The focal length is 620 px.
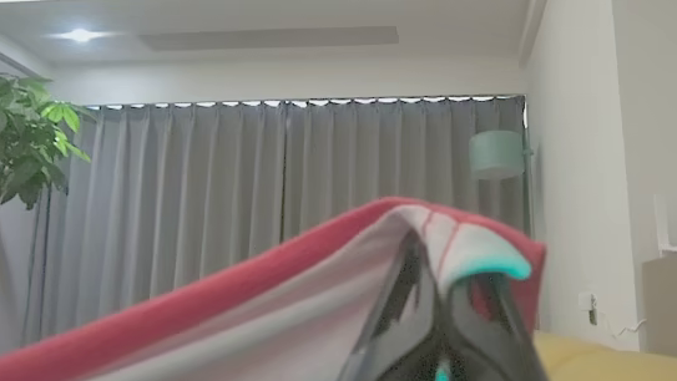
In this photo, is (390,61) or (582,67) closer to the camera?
(582,67)

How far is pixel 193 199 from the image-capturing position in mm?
3959

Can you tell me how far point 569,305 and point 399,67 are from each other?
2010 millimetres

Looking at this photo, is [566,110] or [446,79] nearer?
[566,110]

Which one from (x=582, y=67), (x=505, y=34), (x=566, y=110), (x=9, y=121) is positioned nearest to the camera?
(x=582, y=67)

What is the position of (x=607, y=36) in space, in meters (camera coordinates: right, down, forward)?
(0.823, -0.475, 1.785)

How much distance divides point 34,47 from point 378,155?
86.45 inches

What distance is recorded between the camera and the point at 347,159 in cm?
384.6

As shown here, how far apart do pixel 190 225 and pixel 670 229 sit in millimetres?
2987

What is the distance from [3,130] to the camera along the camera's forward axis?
316.5 centimetres

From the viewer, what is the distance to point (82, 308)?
3.905 metres

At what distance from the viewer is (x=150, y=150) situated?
408.7 cm

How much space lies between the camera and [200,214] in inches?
154.71

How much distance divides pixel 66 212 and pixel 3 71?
0.888 meters

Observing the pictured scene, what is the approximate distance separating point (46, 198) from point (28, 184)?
864 millimetres

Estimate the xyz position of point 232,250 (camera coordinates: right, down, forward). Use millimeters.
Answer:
(-617, 363, 3817)

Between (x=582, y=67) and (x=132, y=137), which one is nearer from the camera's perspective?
(x=582, y=67)

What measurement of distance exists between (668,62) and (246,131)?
9.169ft

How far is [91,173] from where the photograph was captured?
13.502ft

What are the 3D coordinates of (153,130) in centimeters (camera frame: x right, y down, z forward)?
(-114.3, -38.1, 411.4)

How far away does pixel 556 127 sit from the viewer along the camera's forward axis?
2704 millimetres

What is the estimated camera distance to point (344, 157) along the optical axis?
3.852 meters

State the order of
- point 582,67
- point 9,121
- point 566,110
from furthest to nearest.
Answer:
1. point 9,121
2. point 566,110
3. point 582,67
